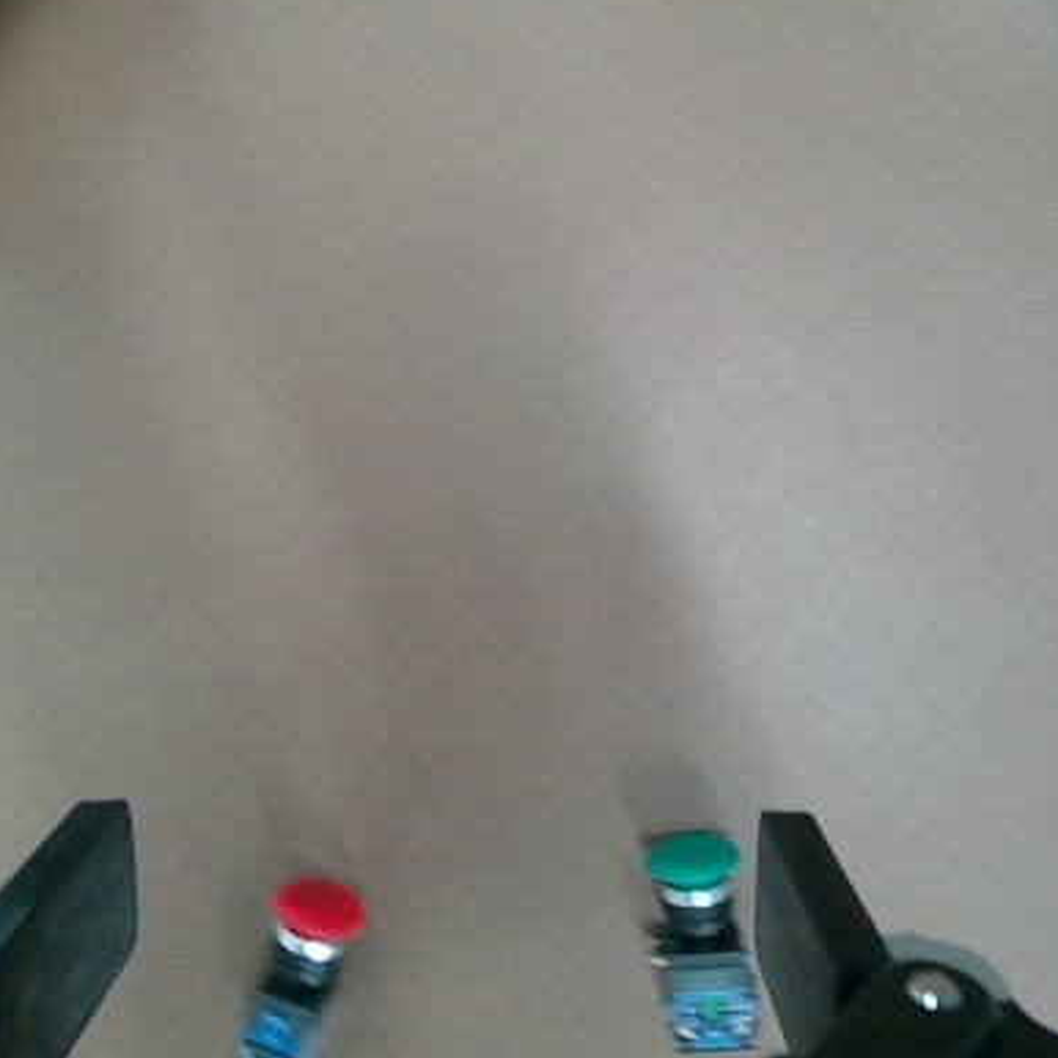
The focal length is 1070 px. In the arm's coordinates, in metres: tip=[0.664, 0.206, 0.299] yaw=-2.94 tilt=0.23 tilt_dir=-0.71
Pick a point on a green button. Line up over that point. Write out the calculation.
Green button: pixel (691, 864)
Going straight down, the gripper lands at: (593, 630)
Offset right in the image ~ 0.040 m
Offset up in the image ~ -0.091 m
Image right, in the arm's axes = (cos(yaw), sin(yaw)) = (cos(-2.94), sin(-2.94)) = (-0.980, -0.200)
Image up, in the arm's axes = (-sin(yaw), cos(yaw)) = (0.200, -0.980)
Move = offset right * image right + offset up * image up = 0.040 * (-0.980, -0.200) + (-0.091) * (0.200, -0.980) = (-0.057, 0.081) m
Goal = tip + move = (0.664, 0.206) + (-0.057, 0.081) = (0.607, 0.287) m
Length of the move = sqrt((-0.057)**2 + 0.081**2) = 0.099 m
Lined up to begin with (within 0.02 m)? 0.099 >= 0.02, so no
